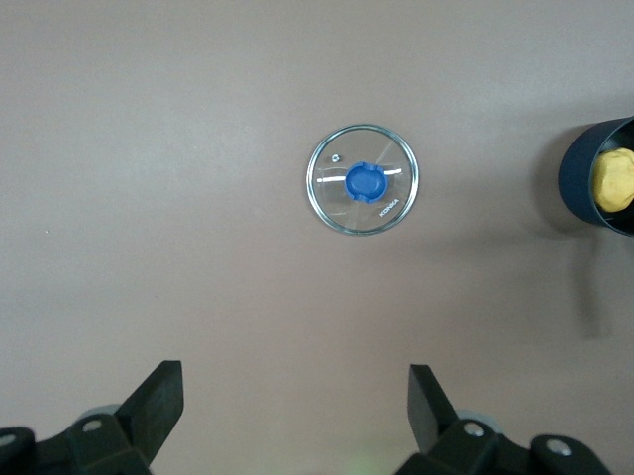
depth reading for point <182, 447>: 70.6 centimeters
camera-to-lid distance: 55.7 centimeters
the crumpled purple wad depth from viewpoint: Crumpled purple wad not visible
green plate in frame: Nope
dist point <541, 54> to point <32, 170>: 80.6 centimeters
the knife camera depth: Knife not found
